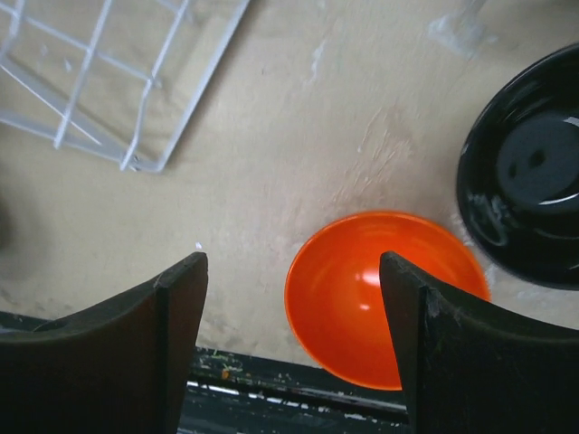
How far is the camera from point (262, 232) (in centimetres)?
26.5

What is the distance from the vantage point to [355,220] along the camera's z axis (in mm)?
191

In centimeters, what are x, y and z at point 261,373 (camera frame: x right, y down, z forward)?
(-3.0, 13.2, 30.8)

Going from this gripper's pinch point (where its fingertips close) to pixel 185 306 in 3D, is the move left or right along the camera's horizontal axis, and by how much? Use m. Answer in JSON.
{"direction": "left", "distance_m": 0.036}

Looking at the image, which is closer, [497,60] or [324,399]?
[497,60]

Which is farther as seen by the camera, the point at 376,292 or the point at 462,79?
the point at 376,292

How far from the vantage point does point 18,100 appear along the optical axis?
280mm

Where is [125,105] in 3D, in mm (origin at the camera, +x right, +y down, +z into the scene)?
(-125, -86, 259)

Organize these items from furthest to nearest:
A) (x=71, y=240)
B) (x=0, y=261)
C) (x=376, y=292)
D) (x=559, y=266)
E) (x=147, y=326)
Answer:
(x=0, y=261), (x=71, y=240), (x=376, y=292), (x=559, y=266), (x=147, y=326)

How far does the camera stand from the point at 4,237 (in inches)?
12.93

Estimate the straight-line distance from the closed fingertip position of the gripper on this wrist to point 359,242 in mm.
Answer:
80

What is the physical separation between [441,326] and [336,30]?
19.0 centimetres

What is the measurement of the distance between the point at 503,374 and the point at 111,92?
28.9 centimetres

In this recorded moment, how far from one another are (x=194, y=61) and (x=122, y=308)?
0.202m

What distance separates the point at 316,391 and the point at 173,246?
0.170m

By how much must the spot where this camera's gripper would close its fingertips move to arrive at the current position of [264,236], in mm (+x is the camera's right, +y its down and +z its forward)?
(-22, -5, 116)

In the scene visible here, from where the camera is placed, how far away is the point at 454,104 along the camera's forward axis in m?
0.210

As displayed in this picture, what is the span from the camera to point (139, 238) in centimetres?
29.3

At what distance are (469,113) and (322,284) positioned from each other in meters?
0.137

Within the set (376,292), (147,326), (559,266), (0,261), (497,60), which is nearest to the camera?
(147,326)

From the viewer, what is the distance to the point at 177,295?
0.364 ft

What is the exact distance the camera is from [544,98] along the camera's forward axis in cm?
16.8

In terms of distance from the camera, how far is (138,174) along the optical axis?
0.275 metres

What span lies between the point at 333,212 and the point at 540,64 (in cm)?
14.0

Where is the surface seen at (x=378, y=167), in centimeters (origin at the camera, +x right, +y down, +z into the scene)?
(5.4, -3.5, 23.1)

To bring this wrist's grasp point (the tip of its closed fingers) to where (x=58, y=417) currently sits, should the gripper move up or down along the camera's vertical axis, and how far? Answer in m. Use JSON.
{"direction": "down", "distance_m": 0.018}
